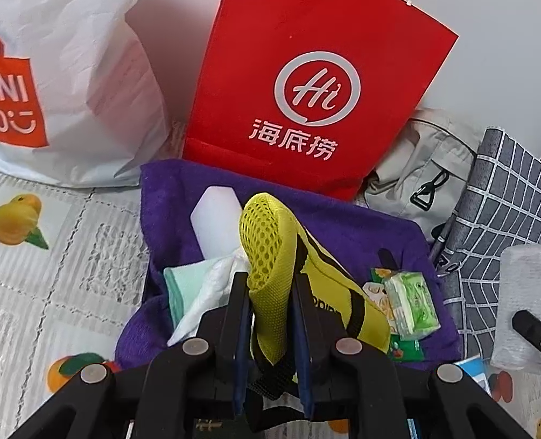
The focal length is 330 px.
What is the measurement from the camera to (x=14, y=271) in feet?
0.77

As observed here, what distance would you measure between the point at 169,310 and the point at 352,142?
255mm

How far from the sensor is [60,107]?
8.08 inches

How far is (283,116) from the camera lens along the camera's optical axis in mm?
327

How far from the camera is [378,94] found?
0.31 m

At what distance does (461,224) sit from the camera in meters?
0.37

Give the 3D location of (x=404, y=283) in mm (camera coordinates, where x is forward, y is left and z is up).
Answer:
(345, -149, -73)

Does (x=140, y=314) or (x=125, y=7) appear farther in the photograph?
(x=140, y=314)

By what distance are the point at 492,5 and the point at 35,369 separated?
673mm

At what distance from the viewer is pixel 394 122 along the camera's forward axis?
1.098 ft

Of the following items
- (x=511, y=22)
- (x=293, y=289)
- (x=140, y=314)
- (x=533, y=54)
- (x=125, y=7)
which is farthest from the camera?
(x=533, y=54)

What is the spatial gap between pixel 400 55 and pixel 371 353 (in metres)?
0.29

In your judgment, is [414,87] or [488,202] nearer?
[414,87]

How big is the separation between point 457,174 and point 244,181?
0.28m

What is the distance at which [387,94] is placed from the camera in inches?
12.09

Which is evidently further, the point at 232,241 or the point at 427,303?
the point at 427,303

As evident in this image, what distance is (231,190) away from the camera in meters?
0.32

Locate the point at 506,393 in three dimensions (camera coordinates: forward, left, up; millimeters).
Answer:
(345, -346, -263)

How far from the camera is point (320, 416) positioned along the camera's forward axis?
67 mm

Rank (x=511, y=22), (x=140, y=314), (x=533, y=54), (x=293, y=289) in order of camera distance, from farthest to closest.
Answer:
1. (x=533, y=54)
2. (x=511, y=22)
3. (x=140, y=314)
4. (x=293, y=289)

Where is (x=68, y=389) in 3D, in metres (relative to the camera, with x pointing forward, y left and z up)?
(0.057, 0.045, -0.039)

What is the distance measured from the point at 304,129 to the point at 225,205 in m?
0.12

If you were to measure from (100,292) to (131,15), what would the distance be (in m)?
0.32
